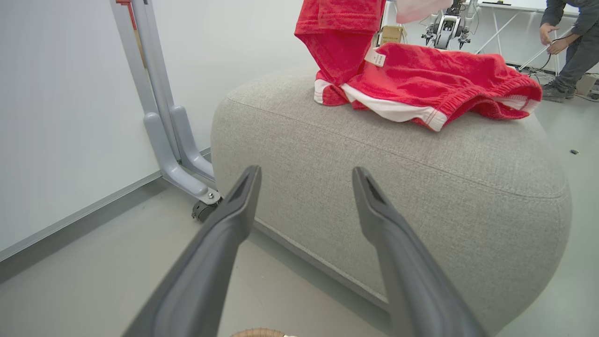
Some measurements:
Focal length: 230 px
(1) Check which of point x=339, y=32 and point x=465, y=23 is farther from the camera.
Solution: point x=465, y=23
(2) Please tell me the depth of point x=509, y=254 as seen from the camera. Answer in cm.
Solution: 22.2
(3) What distance is there between point x=97, y=119 and point x=465, y=23? Answer in cm.
Solution: 274.9
(4) Camera-to-point x=97, y=119 range? Answer in cm.
Solution: 46.1
(5) Depth order question: does point x=529, y=210 come after point x=515, y=56 going away from the camera?
Solution: Nope.
(6) how far away is point x=447, y=223 from the camera in this shot
Answer in cm.
Solution: 24.0
